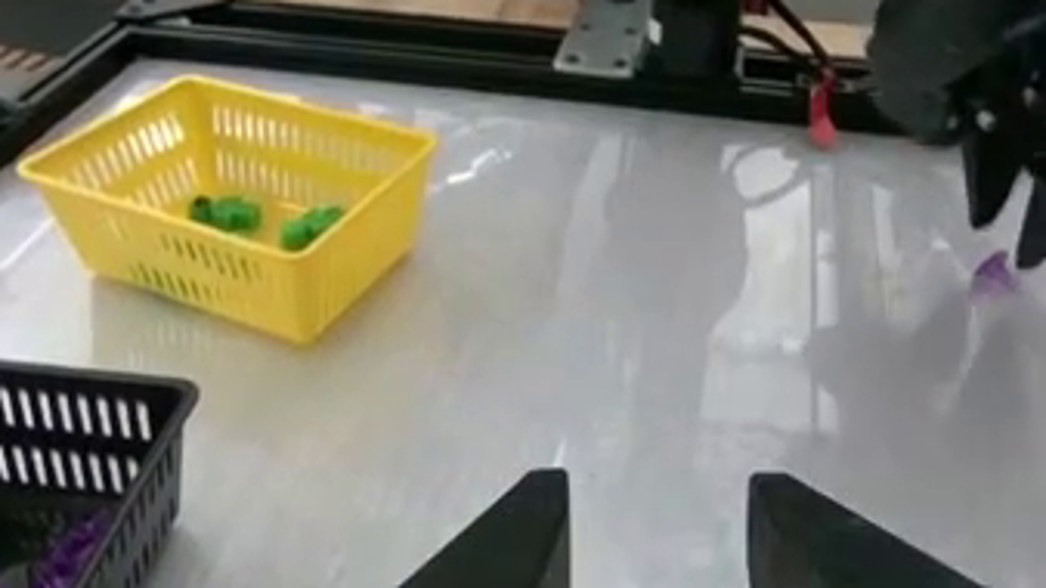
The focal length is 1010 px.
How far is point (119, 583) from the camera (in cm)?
30.1
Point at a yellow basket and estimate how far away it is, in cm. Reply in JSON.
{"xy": [215, 140], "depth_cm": 51.1}
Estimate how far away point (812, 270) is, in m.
0.490
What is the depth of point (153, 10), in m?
0.673
